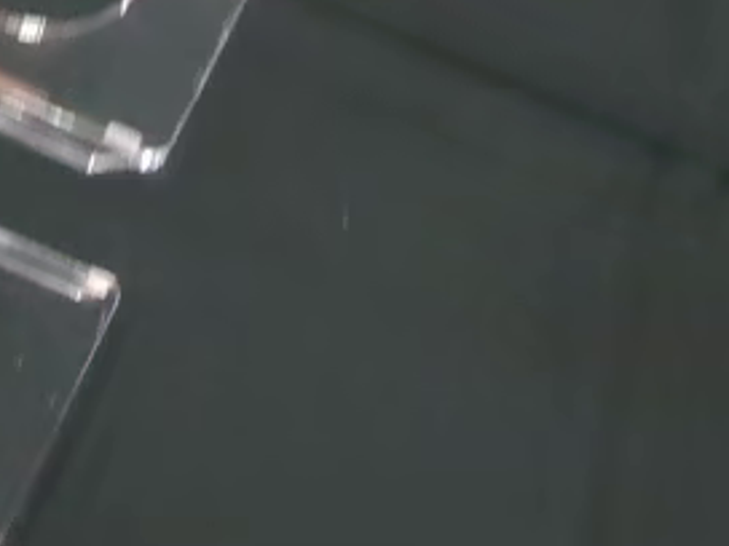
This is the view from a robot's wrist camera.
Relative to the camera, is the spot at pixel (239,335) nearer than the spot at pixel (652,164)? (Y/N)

Y

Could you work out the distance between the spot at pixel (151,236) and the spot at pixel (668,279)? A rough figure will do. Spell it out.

Nineteen centimetres

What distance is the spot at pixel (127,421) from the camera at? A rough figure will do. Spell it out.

Forty-eight centimetres

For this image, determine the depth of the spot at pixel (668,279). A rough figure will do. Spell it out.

Fifty-eight centimetres

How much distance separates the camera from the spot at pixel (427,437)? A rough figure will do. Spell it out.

Fifty-one centimetres

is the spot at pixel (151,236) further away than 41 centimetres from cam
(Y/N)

Y

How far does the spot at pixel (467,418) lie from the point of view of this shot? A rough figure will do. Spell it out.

Fifty-two centimetres

